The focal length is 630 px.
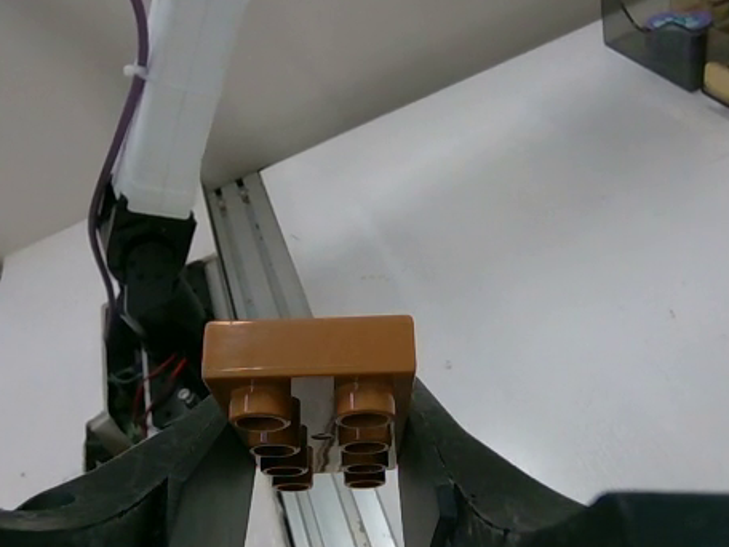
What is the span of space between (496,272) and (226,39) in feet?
0.895

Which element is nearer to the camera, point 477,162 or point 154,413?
point 154,413

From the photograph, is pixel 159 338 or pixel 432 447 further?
pixel 159 338

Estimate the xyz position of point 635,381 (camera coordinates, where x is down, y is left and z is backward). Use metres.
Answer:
(0.071, -0.178, -0.411)

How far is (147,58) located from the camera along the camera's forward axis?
0.428 m

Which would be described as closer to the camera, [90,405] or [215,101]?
[215,101]

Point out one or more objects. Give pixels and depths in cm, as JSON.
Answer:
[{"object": "brown lego", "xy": [309, 357], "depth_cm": 9.2}]

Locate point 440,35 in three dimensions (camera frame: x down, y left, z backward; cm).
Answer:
(-29.0, -9.3, -78.5)

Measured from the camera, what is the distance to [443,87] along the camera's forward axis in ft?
2.700

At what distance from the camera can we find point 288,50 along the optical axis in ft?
2.420

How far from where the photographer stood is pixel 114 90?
2.301ft

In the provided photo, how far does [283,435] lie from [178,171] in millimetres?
395

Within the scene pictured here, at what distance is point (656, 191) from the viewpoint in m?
0.534

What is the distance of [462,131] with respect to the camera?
2.262 feet

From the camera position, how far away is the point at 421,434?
103mm

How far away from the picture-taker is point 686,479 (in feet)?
1.168

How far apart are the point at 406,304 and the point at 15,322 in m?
0.450

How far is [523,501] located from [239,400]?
44 mm
